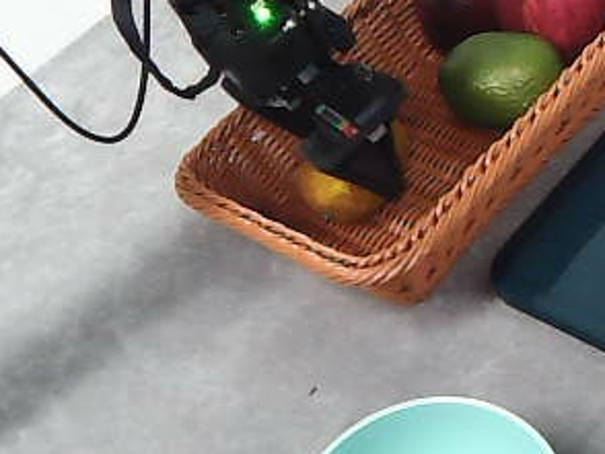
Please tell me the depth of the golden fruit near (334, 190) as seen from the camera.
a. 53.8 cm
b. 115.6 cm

a

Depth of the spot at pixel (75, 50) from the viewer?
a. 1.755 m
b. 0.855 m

b

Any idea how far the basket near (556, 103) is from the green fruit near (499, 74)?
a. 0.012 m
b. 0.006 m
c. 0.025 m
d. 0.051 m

d

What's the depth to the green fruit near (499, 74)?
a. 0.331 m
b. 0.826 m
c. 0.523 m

c

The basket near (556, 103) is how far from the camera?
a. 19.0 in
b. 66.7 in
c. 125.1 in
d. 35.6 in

a

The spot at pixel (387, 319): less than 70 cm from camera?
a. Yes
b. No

a

